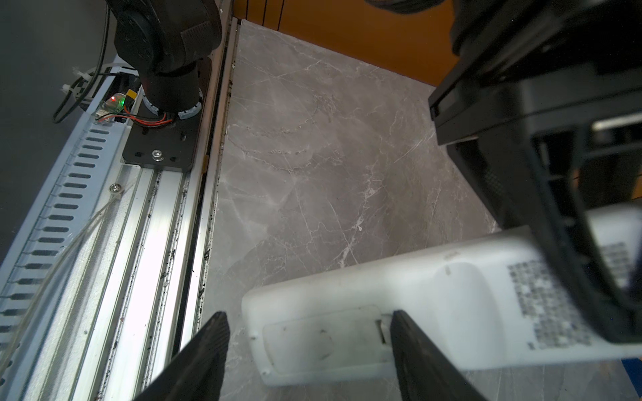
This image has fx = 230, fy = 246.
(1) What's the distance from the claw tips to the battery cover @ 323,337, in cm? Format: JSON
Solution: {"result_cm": 1.5}
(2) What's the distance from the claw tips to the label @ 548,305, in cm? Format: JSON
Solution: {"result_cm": 8.8}
